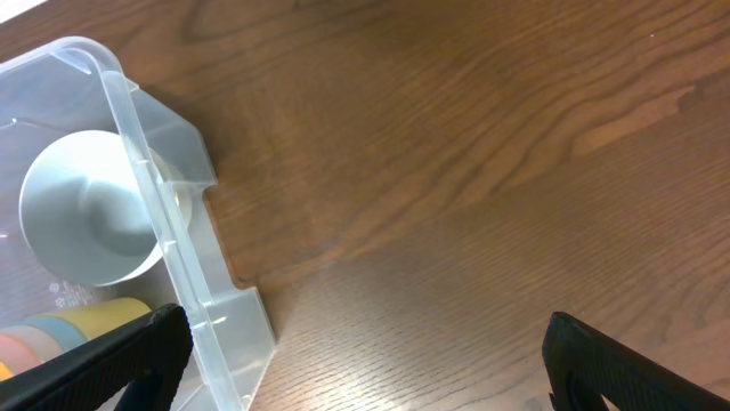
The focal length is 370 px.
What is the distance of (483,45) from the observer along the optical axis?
0.334m

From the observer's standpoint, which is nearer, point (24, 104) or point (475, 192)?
point (24, 104)

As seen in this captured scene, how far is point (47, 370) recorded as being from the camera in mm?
67

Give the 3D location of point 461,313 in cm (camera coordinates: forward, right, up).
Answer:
(33.3, 9.0, -9.8)

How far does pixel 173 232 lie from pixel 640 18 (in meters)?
0.415

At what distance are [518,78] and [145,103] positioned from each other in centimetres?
30.4

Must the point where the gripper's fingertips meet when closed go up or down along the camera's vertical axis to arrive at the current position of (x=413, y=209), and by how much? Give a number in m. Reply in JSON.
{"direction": "up", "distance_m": 0.030}

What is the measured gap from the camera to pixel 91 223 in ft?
1.079

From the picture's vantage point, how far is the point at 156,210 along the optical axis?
0.216 m

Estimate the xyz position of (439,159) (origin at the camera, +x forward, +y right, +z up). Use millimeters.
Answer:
(335, 70, 40)

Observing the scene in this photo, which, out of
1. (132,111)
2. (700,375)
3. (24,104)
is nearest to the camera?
(132,111)

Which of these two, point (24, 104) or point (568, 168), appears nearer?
point (24, 104)

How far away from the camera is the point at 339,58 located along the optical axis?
1.122ft

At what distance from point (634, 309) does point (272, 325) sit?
32.5 centimetres

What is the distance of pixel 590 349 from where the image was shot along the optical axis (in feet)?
0.246

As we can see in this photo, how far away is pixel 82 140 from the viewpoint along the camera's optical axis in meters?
0.287

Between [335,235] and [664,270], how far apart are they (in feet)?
0.956

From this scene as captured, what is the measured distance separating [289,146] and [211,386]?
20.8 centimetres

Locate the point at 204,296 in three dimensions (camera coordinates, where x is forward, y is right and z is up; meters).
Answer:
(0.227, -0.097, -0.057)

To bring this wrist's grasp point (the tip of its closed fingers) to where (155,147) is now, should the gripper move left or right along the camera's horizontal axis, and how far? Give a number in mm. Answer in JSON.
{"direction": "left", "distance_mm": 136}

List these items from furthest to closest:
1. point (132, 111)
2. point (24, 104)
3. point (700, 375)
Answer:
1. point (700, 375)
2. point (24, 104)
3. point (132, 111)

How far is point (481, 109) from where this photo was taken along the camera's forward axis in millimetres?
333

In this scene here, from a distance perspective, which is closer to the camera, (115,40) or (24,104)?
(24,104)

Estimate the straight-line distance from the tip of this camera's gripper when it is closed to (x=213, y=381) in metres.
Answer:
0.157

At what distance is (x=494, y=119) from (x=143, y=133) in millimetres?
276

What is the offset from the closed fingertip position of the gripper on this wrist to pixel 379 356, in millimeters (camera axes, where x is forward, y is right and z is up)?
(242, 16, -104)

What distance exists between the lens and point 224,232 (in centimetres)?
34.7
